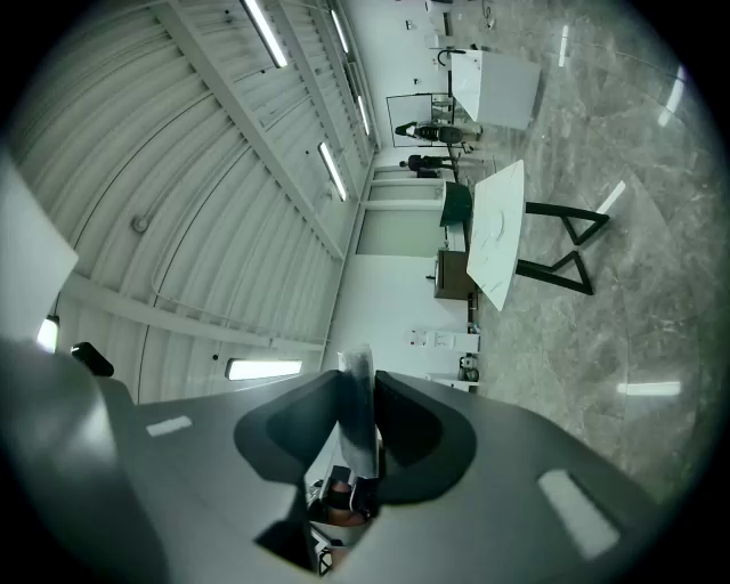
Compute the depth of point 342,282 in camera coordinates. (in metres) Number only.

4.02

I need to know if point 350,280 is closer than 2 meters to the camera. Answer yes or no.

no

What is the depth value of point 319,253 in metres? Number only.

3.35

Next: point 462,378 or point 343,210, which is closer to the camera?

point 462,378

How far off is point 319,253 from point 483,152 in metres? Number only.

3.76

